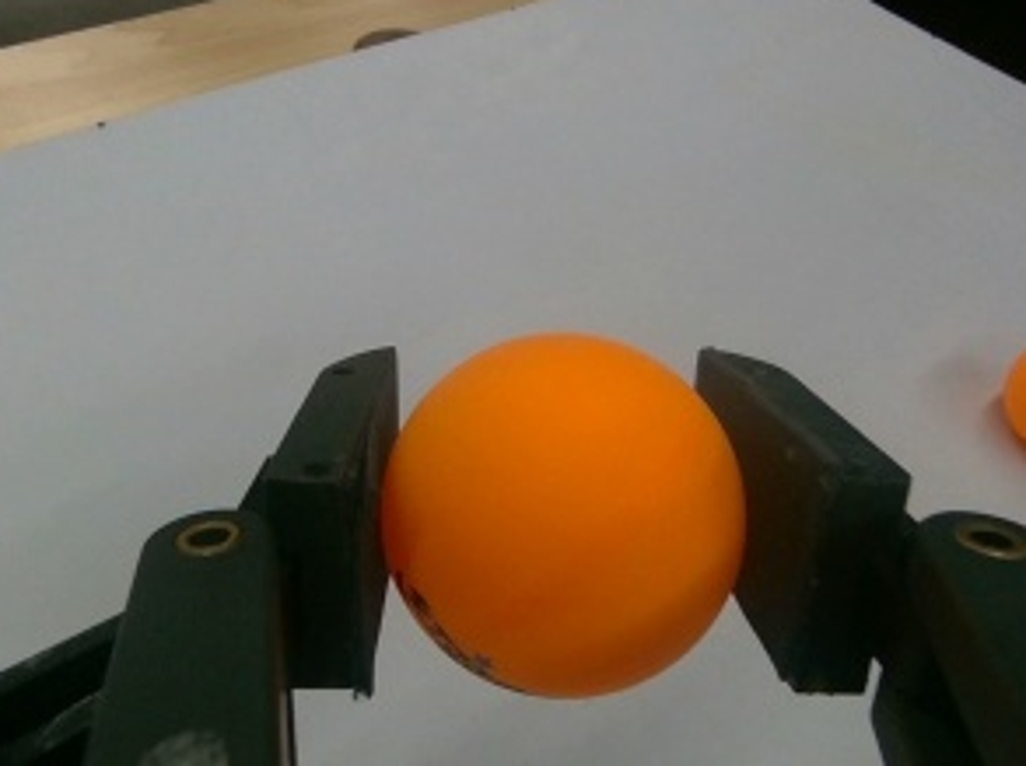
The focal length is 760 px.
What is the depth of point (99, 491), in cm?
18.6
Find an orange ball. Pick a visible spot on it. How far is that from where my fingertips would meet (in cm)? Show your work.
Where the fingertips would meet: pixel (537, 415), depth ≈ 11.2 cm
Orange ball: pixel (565, 484), depth ≈ 8.0 cm
Ahead = object depth - fingertip depth = 8.0 - 11.2 = -3.2 cm
Right of the fingertips ≈ 0.0 cm
Down from the fingertips ≈ 0.7 cm
Total distance = sqrt(ahead^2 + right^2 + down^2) = sqrt((-3.2)^2 + 0.0^2 + 0.7^2) = 3.3 cm
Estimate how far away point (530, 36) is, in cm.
34.7
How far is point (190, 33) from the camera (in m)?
0.354
